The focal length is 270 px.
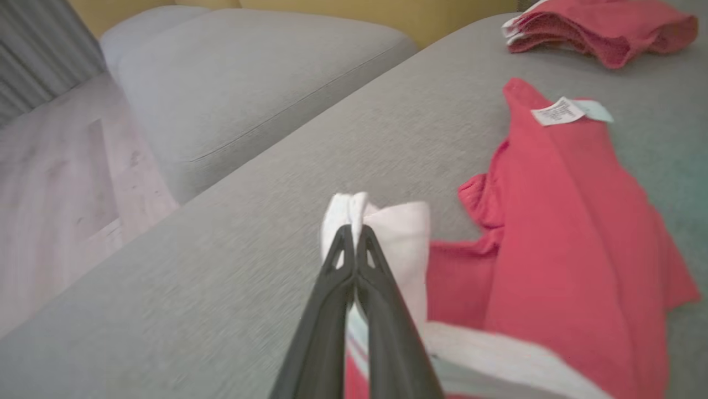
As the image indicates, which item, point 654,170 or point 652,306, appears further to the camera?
point 654,170

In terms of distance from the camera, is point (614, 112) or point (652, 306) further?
point (614, 112)

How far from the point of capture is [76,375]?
166mm

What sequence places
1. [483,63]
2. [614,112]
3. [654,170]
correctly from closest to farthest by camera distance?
[654,170], [614,112], [483,63]

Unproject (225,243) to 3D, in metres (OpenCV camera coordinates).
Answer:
(-0.101, 0.025, 0.213)

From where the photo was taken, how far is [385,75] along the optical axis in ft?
1.219

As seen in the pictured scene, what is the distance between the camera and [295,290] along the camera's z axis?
16.9 cm

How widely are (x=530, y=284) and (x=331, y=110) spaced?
0.282m

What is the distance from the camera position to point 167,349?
16.3 cm

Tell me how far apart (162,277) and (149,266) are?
0.086 ft

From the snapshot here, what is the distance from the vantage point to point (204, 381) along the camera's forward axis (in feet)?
0.478

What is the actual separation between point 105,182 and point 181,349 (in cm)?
131.6

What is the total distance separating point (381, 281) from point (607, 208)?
0.133 metres

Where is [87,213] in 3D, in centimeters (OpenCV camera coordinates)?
(-99.1, 1.0, 96.3)

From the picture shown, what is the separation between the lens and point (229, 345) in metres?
0.156

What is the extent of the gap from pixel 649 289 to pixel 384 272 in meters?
0.120

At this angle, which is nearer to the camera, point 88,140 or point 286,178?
point 286,178

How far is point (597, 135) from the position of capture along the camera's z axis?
16.6cm

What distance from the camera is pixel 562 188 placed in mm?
140

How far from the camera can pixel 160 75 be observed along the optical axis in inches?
24.53

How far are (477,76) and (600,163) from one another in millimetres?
189

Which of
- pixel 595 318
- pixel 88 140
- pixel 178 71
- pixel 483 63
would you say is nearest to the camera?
pixel 595 318

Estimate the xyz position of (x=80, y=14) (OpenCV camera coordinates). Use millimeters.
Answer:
(-1828, -1315, 1659)
